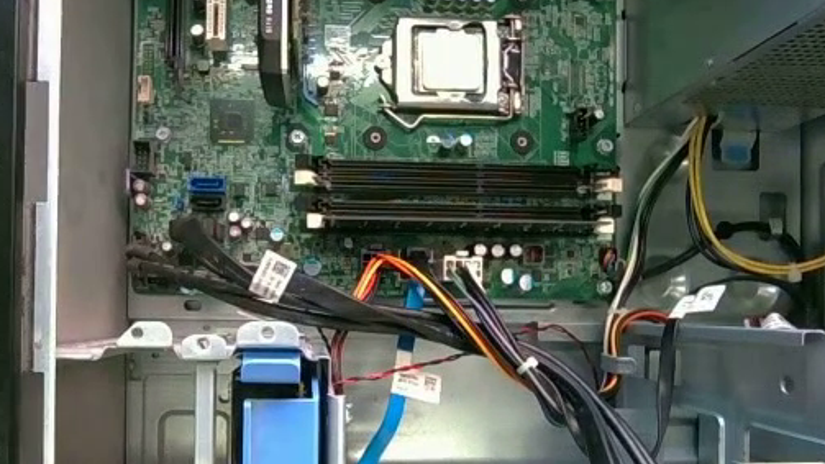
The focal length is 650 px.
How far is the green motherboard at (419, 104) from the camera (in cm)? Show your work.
True span ≈ 24.2 cm
Opposite edges: (135, 104), (614, 104)
Apparent span = 614 − 135 = 479 px
Depth = focal length × true span / apparent span = 650 × 24.2 / 479 = 32.8 cm
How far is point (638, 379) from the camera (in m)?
0.294
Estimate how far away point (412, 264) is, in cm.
28.8
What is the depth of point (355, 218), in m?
0.301
